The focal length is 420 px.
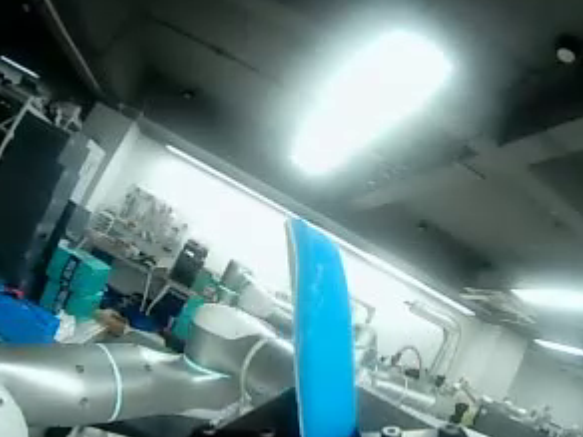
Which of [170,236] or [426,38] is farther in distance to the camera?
[170,236]

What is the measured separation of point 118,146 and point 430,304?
4055 mm

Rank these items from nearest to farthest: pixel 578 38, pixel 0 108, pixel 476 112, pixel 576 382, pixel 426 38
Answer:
pixel 578 38 < pixel 426 38 < pixel 476 112 < pixel 0 108 < pixel 576 382

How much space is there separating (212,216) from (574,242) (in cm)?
349.9

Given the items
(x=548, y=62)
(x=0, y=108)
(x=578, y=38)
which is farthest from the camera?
(x=0, y=108)

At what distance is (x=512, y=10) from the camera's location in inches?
59.89

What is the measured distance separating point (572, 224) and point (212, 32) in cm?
291.1

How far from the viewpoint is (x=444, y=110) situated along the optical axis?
2.346 meters

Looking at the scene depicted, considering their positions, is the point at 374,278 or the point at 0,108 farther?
the point at 374,278

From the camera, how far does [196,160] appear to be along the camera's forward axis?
14.940ft

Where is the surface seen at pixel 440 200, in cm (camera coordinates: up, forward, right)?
(15.2, 335.2, 123.0)

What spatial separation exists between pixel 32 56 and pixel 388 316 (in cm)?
501.0

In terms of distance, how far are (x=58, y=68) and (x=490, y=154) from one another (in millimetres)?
4369

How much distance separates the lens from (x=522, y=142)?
2.005 m

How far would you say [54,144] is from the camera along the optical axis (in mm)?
1795

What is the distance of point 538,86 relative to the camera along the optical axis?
1.806 meters

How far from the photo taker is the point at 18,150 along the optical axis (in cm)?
174.2

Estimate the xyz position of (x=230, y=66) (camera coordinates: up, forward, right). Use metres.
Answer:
(1.102, 2.922, -0.456)

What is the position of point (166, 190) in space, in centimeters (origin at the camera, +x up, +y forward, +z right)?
(30.2, 442.3, -135.0)

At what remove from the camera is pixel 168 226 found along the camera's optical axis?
4.278 metres

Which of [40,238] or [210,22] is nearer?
[40,238]

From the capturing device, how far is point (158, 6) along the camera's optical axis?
259.7cm

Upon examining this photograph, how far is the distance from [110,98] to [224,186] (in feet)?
5.516
